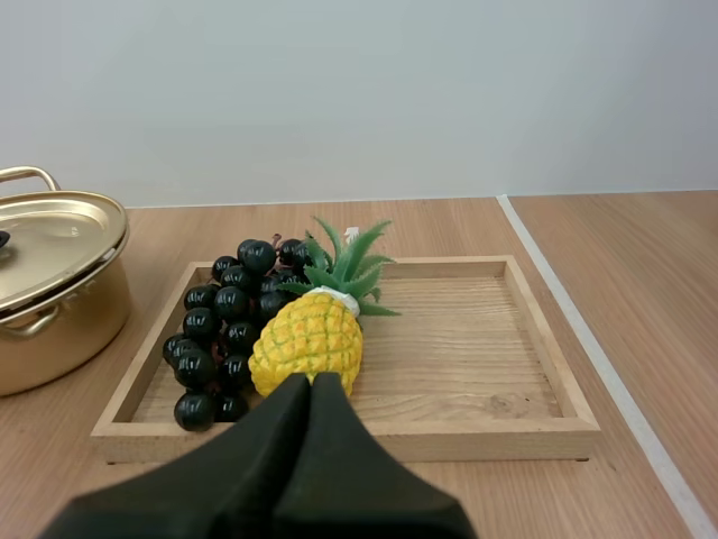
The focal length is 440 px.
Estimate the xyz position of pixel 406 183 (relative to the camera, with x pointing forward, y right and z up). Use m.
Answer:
(0.474, 0.046, 0.098)

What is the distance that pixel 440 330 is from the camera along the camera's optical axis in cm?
30.1

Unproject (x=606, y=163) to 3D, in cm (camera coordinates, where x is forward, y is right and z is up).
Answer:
(45.9, 25.8, 11.8)

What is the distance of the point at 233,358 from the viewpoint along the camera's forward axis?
243mm

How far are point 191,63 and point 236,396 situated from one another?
323 millimetres

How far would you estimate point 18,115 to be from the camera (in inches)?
16.93

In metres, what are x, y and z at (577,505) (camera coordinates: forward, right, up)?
(0.210, 0.104, -0.113)

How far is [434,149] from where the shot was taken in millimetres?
452

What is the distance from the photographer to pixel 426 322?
308 mm

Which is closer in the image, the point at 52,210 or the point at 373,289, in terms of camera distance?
the point at 373,289

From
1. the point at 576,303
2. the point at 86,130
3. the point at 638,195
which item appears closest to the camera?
the point at 576,303

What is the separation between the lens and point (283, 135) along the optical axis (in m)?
0.443

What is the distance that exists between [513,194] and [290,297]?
1.024 feet

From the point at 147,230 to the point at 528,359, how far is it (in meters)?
0.384

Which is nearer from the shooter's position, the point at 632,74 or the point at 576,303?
the point at 576,303

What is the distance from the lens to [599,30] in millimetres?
385

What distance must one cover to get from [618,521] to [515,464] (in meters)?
0.050

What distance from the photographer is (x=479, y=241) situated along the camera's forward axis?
16.07 inches

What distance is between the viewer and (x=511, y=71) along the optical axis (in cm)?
40.6

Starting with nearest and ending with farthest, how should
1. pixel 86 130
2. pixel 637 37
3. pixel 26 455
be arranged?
pixel 26 455, pixel 637 37, pixel 86 130

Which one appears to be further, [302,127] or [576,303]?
[302,127]

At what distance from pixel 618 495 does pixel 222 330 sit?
22.8cm

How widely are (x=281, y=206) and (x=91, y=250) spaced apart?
23.0 cm
